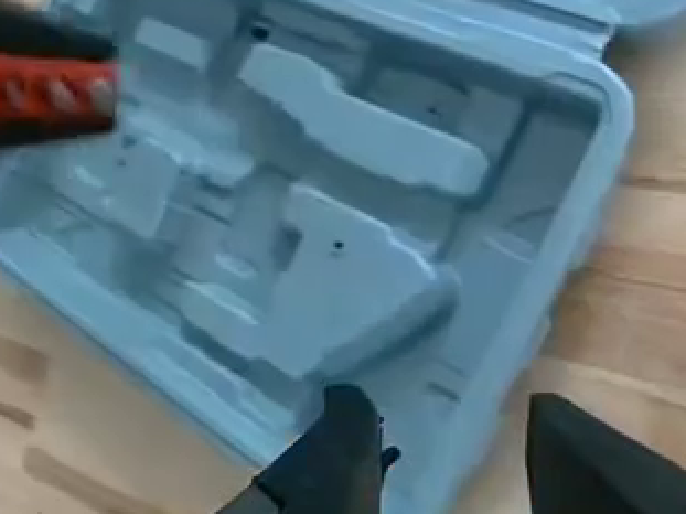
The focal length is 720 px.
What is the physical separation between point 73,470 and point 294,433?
10.2 cm

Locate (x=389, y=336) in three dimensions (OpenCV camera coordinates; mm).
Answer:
(12, 20, 180)

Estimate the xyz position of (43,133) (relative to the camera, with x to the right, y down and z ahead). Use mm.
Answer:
(-63, -26, 157)

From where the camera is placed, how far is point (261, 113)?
0.219 meters

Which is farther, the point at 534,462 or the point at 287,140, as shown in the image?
the point at 287,140

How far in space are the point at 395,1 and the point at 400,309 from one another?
0.082 m

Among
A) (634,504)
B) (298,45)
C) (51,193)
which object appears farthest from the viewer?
(51,193)

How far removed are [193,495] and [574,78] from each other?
16.4cm

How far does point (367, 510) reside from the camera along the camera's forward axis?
7.9 cm

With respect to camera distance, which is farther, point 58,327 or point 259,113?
point 58,327

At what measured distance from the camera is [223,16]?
0.756ft

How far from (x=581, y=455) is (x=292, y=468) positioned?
1.28 inches

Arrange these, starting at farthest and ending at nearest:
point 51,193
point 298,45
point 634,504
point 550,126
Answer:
1. point 51,193
2. point 298,45
3. point 550,126
4. point 634,504

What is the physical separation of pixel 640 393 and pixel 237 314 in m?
0.109

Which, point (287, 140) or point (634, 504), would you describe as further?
point (287, 140)

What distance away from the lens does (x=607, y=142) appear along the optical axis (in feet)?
0.501

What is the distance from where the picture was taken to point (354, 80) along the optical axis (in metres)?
0.201

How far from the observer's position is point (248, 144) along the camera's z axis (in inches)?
8.71

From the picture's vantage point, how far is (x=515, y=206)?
0.175 metres

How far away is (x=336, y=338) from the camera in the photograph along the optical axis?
185 mm

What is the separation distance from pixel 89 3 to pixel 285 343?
0.470 ft

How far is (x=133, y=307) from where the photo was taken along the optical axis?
0.232 m

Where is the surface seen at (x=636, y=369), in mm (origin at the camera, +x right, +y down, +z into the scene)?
(69, 26, 161)
